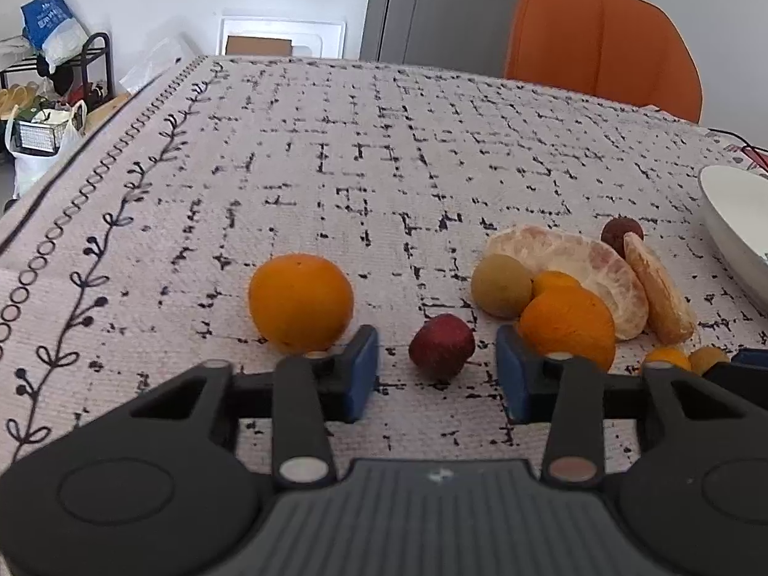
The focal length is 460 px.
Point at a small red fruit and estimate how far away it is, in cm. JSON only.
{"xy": [442, 345], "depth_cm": 15.6}
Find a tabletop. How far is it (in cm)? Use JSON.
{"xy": [333, 160], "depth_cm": 27.6}
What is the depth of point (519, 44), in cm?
67.9
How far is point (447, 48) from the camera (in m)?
1.643
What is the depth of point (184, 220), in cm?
20.1
